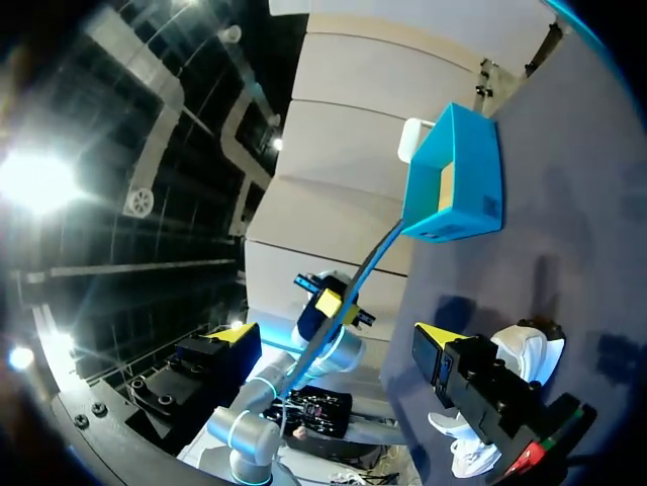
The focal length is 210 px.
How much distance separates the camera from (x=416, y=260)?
0.876 meters

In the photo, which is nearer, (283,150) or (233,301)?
(283,150)

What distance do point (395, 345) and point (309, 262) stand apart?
104.6 centimetres

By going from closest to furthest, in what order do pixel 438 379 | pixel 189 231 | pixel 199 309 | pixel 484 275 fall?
pixel 438 379, pixel 484 275, pixel 189 231, pixel 199 309

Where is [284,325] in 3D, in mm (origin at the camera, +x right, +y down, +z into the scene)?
(-539, 775, 2022)

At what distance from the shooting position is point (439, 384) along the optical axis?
0.251ft

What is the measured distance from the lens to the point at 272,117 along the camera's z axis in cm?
466.2

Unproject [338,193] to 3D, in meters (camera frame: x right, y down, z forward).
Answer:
(0.005, -0.510, 1.923)

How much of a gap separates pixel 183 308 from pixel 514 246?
4.846m

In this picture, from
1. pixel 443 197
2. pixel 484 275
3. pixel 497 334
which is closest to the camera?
pixel 497 334

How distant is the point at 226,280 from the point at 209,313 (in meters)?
0.959

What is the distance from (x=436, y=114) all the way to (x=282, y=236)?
1.836 m

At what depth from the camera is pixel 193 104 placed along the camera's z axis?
2.530 m

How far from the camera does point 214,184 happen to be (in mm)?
3897

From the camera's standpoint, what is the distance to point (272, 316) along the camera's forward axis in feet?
6.712

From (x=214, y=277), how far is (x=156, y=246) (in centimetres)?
193.4

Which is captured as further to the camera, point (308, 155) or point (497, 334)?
point (308, 155)

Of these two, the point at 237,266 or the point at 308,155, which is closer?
the point at 308,155

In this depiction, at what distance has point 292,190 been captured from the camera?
1.906 meters

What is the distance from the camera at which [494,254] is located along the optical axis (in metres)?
0.371

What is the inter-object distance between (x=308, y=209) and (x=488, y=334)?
1698 mm

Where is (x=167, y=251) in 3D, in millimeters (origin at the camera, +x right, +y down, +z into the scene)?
(-3067, 44, 2937)

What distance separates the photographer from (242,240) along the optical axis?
512.4cm
